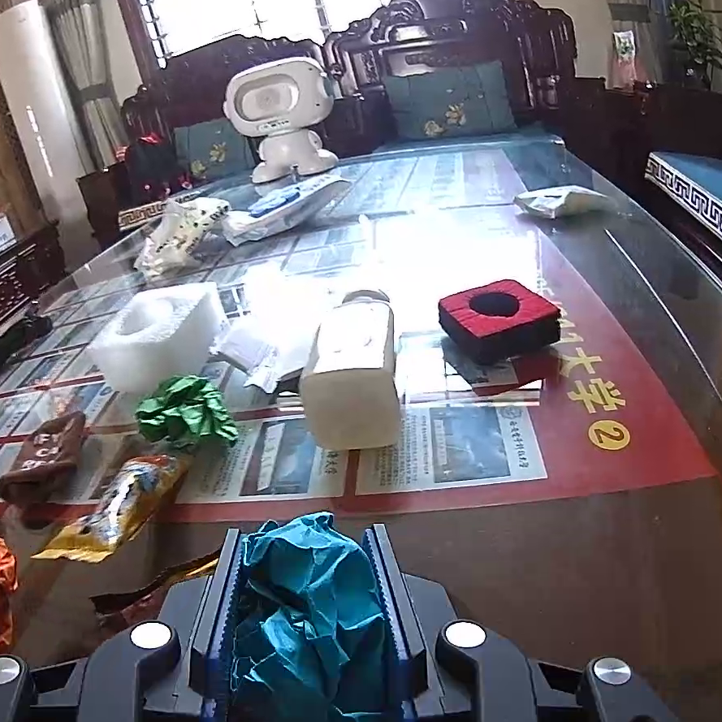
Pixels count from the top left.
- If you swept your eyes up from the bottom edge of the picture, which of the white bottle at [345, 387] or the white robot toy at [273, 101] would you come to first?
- the white bottle
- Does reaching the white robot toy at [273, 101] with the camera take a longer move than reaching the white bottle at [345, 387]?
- yes
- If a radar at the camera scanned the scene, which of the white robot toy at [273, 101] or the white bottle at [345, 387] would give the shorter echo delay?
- the white bottle
